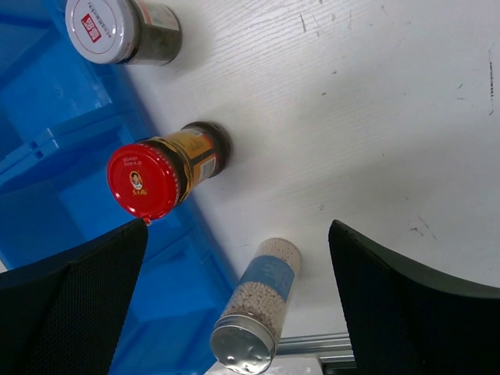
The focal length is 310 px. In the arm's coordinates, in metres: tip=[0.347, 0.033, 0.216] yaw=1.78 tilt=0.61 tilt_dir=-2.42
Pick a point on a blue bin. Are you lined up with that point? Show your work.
Blue bin: pixel (70, 109)
Where the gripper would land if lowered vertically: (306, 144)
Error right in the image ≈ -0.314 m
Error up in the image ≈ 0.026 m
Image right, in the arm's axes = (cos(yaw), sin(yaw)) = (cos(1.78), sin(1.78)) = (-0.208, 0.978)
Image up, in the arm's axes = (-sin(yaw), cos(yaw)) = (-0.978, -0.208)
Move = error right × image right + error up × image up = -0.314 × (-0.208, 0.978) + 0.026 × (-0.978, -0.208) = (0.040, -0.312) m
Target = tip + move = (0.347, 0.033) + (0.040, -0.312) = (0.387, -0.279) m
Distance to move = √(0.040² + (-0.312)²) = 0.315 m
Lined up (within 0.02 m)? 0.315 ≥ 0.02, so no
